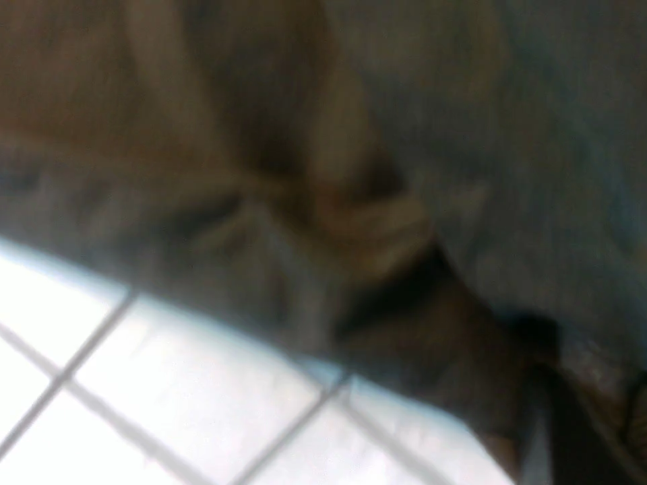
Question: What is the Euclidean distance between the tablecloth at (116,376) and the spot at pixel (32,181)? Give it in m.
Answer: 0.049 meters

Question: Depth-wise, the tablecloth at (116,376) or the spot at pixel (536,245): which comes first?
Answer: the spot at pixel (536,245)

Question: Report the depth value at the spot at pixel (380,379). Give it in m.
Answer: 0.136 meters

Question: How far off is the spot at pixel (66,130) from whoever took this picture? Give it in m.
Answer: 0.143 meters

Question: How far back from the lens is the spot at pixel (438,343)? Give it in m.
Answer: 0.132 meters

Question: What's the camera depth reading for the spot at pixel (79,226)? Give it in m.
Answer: 0.143 meters

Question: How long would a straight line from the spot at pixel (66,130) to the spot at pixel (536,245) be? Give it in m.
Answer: 0.108 meters

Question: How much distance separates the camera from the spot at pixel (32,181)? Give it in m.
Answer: 0.144 meters

